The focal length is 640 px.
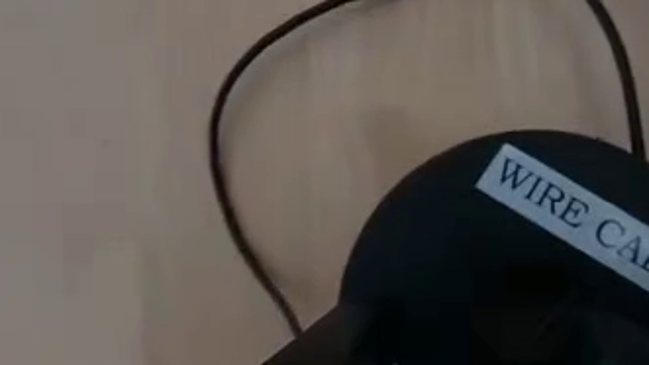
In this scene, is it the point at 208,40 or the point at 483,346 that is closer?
the point at 483,346

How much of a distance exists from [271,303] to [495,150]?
2.95 inches

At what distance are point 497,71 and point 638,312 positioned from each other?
64mm

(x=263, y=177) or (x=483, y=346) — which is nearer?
(x=483, y=346)

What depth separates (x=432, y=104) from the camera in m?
0.144

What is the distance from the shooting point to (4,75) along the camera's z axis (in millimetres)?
177

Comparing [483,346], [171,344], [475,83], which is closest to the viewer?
[483,346]

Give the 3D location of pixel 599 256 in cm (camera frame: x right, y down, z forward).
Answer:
(4.5, 1.2, 9.8)

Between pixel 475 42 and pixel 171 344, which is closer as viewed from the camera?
pixel 475 42

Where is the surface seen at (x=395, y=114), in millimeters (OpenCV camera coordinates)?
(17, -16, 147)

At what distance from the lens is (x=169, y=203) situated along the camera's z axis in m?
0.163

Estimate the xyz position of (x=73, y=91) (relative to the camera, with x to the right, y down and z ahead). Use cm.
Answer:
(-6.2, -2.3, 17.1)

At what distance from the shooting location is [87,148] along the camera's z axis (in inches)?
6.67

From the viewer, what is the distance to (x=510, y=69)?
5.48 inches

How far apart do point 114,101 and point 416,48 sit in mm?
77

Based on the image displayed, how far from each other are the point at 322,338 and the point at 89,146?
106mm

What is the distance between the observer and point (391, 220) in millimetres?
105

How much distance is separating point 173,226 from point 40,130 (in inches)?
1.73

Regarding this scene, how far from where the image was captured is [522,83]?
0.454ft

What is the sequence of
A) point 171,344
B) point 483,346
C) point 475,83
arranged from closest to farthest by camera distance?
point 483,346
point 475,83
point 171,344

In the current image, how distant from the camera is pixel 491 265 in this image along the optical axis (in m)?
0.101

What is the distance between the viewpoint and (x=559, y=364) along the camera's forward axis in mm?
96
